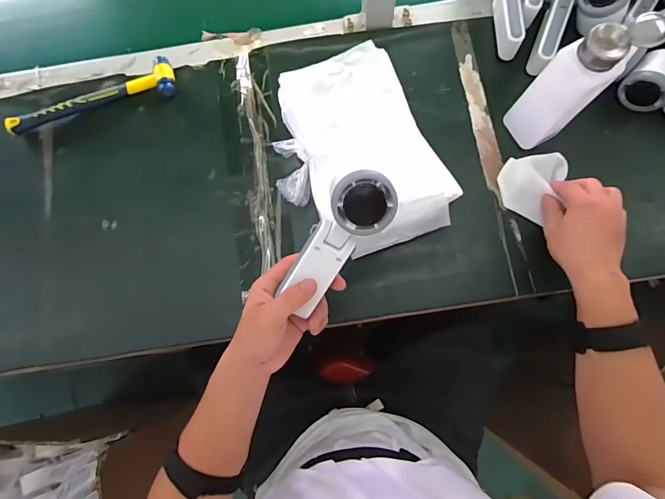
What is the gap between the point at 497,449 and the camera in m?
1.182

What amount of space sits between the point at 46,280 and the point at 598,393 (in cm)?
68.5

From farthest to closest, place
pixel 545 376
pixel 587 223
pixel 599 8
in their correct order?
pixel 545 376, pixel 599 8, pixel 587 223

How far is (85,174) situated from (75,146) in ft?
0.148

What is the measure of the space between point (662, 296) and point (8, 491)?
1755mm

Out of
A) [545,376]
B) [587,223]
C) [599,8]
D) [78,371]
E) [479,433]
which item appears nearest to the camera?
[587,223]

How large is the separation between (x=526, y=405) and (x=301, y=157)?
0.765 meters

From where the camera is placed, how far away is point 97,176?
55.5cm

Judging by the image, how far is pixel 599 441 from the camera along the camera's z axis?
0.385 metres

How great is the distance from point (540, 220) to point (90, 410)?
4.377ft

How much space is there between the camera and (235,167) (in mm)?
530

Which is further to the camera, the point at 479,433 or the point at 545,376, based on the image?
the point at 545,376

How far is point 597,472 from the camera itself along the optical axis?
386mm

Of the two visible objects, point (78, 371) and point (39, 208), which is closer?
point (39, 208)

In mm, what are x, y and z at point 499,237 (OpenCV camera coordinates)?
(218, -15, 494)

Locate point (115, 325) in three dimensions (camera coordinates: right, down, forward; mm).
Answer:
(-338, 117, 587)

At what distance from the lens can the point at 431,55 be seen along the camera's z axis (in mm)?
543

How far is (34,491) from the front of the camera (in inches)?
27.07

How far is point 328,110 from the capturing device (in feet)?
1.566

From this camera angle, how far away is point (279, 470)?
0.562 metres

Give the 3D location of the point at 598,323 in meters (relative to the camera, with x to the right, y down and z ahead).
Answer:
(0.284, 0.078, 0.403)

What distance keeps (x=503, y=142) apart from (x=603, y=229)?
0.174m

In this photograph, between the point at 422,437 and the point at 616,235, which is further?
the point at 422,437
